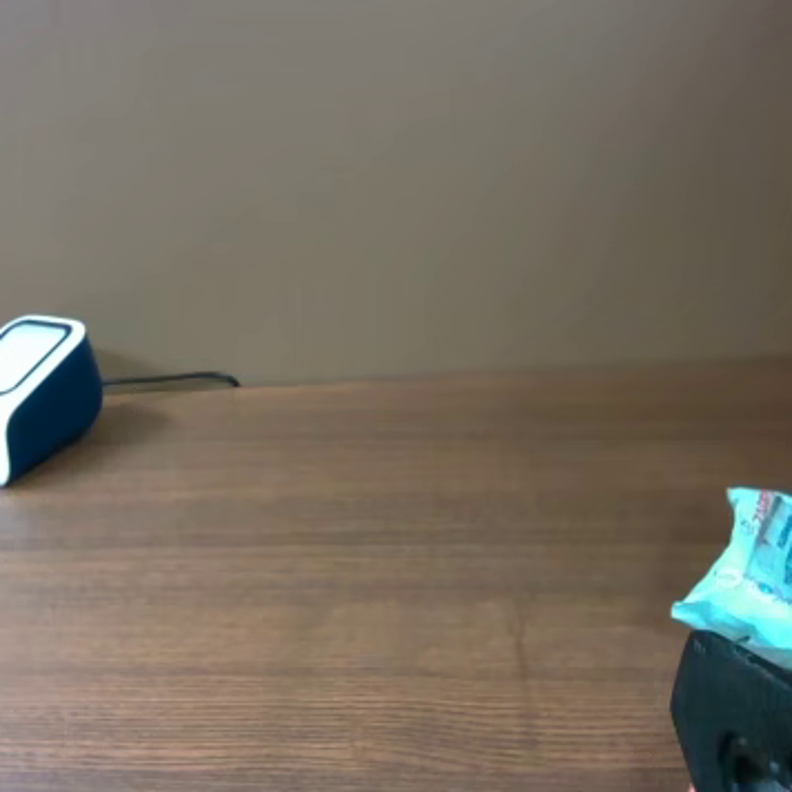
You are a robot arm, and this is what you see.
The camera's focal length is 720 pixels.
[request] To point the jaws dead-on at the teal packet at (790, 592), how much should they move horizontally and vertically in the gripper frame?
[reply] right 205 millimetres; down 140 millimetres
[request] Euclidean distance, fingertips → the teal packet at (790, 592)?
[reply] 309 millimetres
